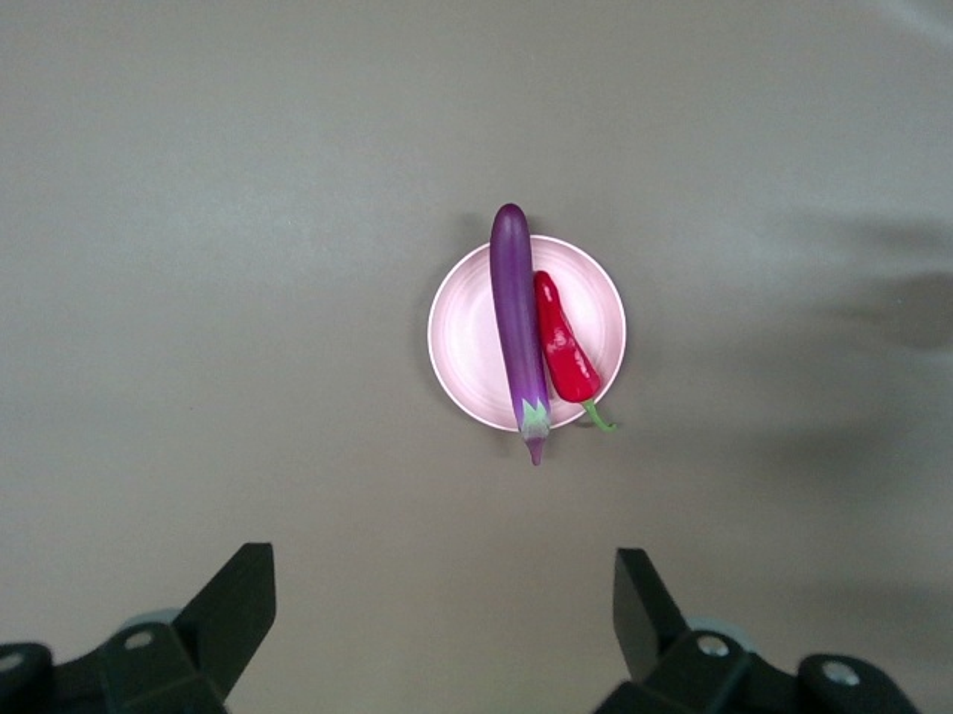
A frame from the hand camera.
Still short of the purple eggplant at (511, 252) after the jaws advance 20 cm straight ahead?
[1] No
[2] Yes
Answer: 2
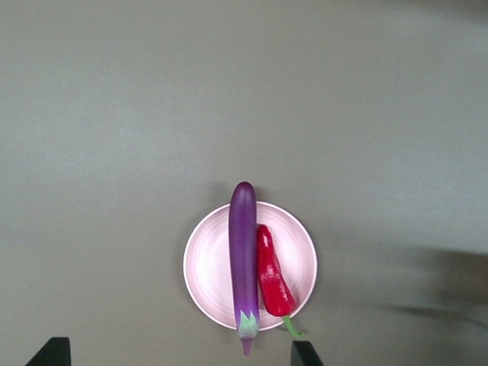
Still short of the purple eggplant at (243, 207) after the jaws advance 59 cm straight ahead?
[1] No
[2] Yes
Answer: 1
